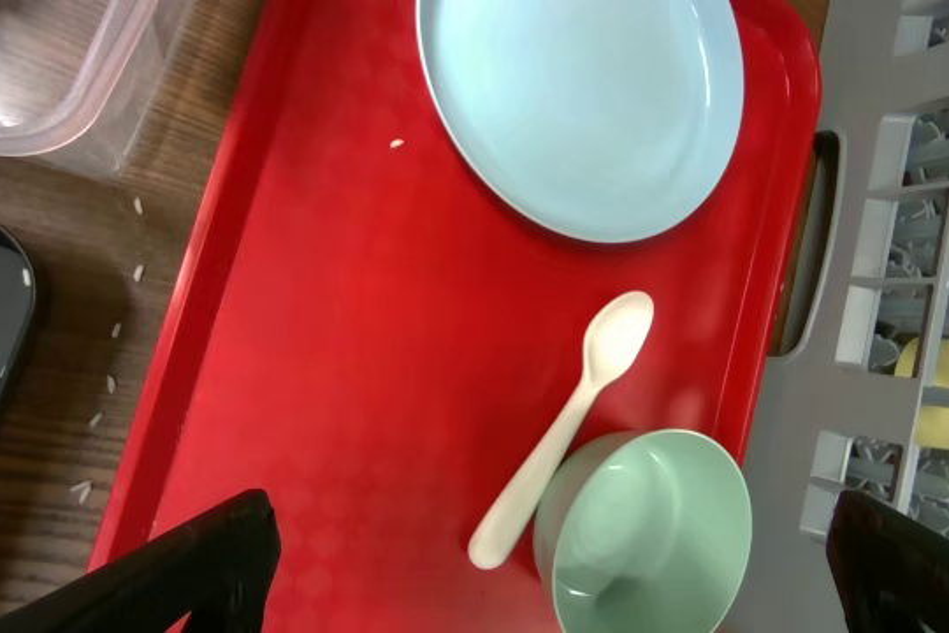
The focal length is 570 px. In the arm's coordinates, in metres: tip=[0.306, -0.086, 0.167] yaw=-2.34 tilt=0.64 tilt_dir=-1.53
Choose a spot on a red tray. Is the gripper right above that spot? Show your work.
Red tray: at (364, 375)
Spot straight below the gripper: (372, 389)
Offset right in the image ≈ -0.003 m
Offset up in the image ≈ 0.006 m
Image right, in the arm's axes = (cos(yaw), sin(yaw)) = (cos(-2.34), sin(-2.34)) = (-0.696, -0.718)
Image up, in the arm's axes = (-sin(yaw), cos(yaw)) = (0.718, -0.696)
Move = offset right * image right + offset up * image up = -0.003 * (-0.696, -0.718) + 0.006 * (0.718, -0.696) = (0.006, -0.002) m
Target = tip + move = (0.306, -0.086) + (0.006, -0.002) = (0.312, -0.088) m
Length of the move = sqrt(0.006^2 + (-0.002)^2) = 0.006 m
Lined up (within 0.02 m)? 0.006 < 0.02, so yes
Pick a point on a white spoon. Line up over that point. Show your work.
White spoon: at (621, 322)
Spot straight below the gripper: (372, 389)
Offset right in the image ≈ 0.124 m
Offset up in the image ≈ 0.031 m
Image right, in the arm's axes = (cos(yaw), sin(yaw)) = (cos(-2.34), sin(-2.34)) = (-0.696, -0.718)
Image up, in the arm's axes = (-sin(yaw), cos(yaw)) = (0.718, -0.696)
Move = offset right * image right + offset up * image up = 0.124 * (-0.696, -0.718) + 0.031 * (0.718, -0.696) = (-0.064, -0.111) m
Target = tip + move = (0.306, -0.086) + (-0.064, -0.111) = (0.242, -0.197) m
Length of the move = sqrt((-0.064)^2 + (-0.111)^2) = 0.128 m
Lined up already (within 0.02 m)? 0.128 >= 0.02, so no
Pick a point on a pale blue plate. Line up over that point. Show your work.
Pale blue plate: at (586, 87)
Spot straight below the gripper: (372, 389)
Offset right in the image ≈ 0.104 m
Offset up in the image ≈ 0.152 m
Image right, in the arm's axes = (cos(yaw), sin(yaw)) = (cos(-2.34), sin(-2.34)) = (-0.696, -0.718)
Image up, in the arm's axes = (-sin(yaw), cos(yaw)) = (0.718, -0.696)
Move = offset right * image right + offset up * image up = 0.104 * (-0.696, -0.718) + 0.152 * (0.718, -0.696) = (0.037, -0.180) m
Target = tip + move = (0.306, -0.086) + (0.037, -0.180) = (0.343, -0.266) m
Length of the move = sqrt(0.037^2 + (-0.180)^2) = 0.184 m
Lined up already (within 0.02 m)? 0.184 >= 0.02, so no
